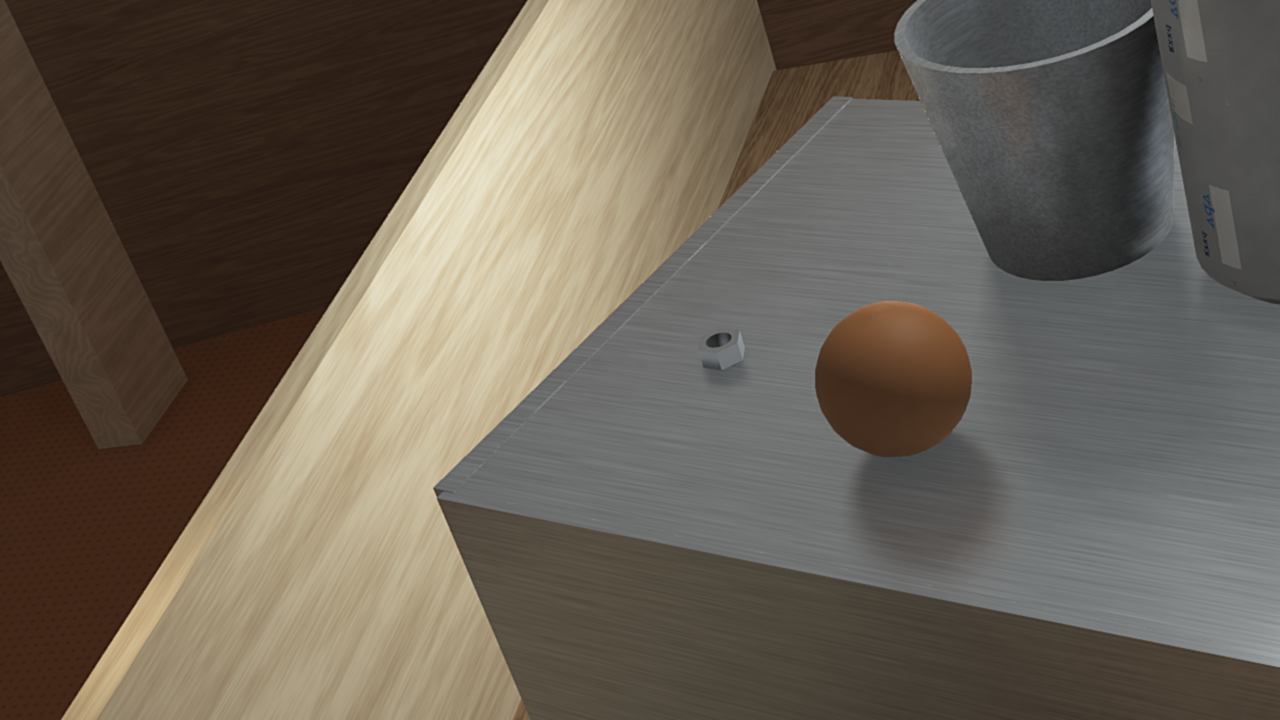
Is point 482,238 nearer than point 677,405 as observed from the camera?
No

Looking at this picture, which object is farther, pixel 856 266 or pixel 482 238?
pixel 482 238

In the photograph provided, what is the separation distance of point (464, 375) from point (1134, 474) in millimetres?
846

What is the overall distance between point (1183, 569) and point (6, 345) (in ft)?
11.247

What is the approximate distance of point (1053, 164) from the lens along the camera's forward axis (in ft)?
1.949

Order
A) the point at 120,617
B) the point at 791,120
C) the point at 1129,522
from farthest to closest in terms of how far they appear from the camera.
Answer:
the point at 120,617 > the point at 791,120 > the point at 1129,522

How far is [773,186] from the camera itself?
0.731 m

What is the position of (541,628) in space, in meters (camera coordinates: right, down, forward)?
(-0.030, 0.082, 0.633)

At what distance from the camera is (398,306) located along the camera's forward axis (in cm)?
126.9

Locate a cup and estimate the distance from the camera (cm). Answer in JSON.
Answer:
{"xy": [1049, 126], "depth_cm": 58.6}

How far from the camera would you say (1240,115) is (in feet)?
1.787

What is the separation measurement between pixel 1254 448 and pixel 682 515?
155mm

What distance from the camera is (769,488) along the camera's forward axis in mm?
577

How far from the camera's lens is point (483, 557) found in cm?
62.8

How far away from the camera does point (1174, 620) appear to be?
1.592 ft

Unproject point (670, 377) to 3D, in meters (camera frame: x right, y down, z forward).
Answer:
(0.009, 0.005, 0.643)

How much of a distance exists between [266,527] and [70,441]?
8.323ft

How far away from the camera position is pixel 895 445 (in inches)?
21.81
